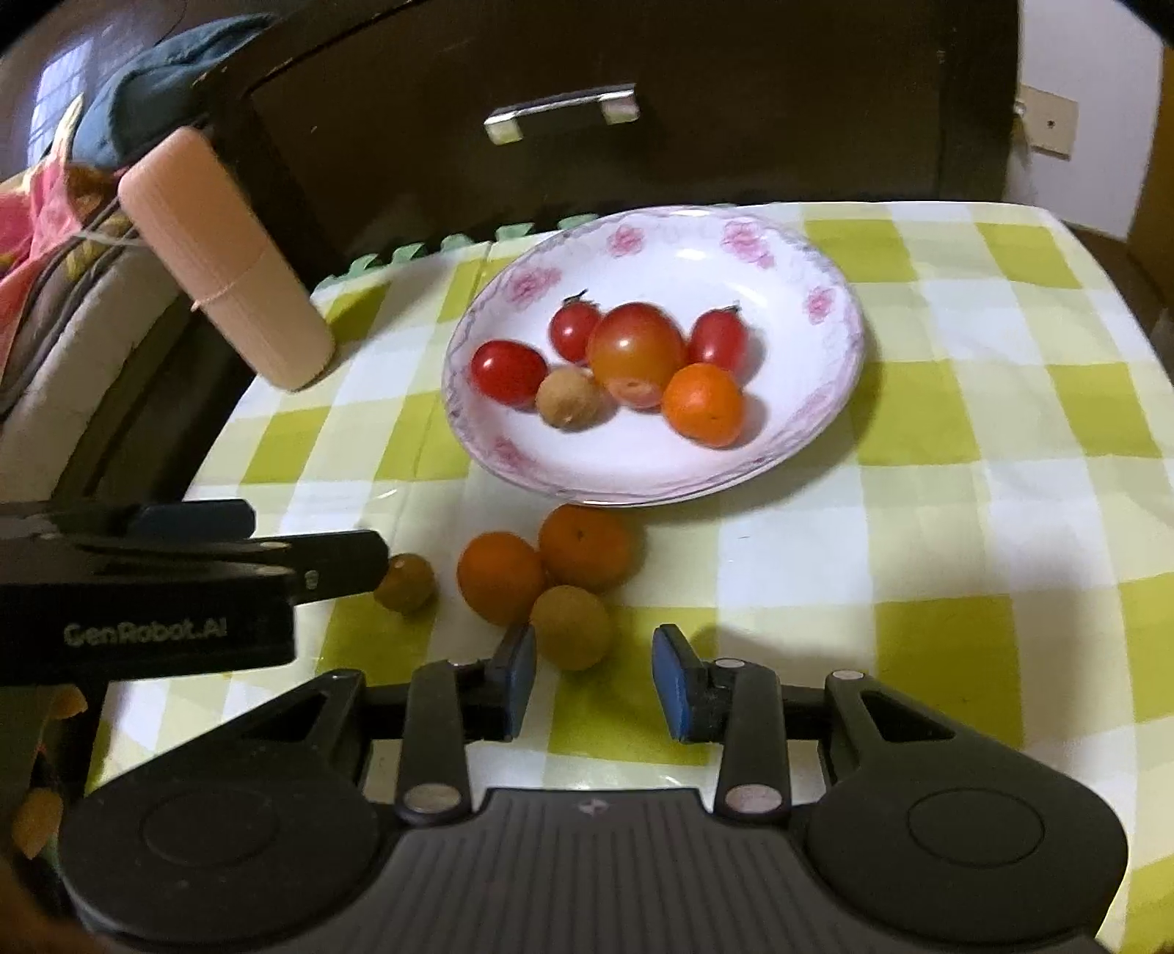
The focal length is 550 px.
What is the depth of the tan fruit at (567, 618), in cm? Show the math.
True size ≈ 3.0 cm
Opposite edges: (552, 587), (592, 667)
Apparent size = √((592 − 552)² + (667 − 587)²) = 89 px
Distance = focal length × true size / apparent size = 550 × 3.0 / 89 = 18.5 cm
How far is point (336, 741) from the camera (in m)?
0.066
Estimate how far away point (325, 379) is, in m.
0.313
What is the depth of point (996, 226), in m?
0.224
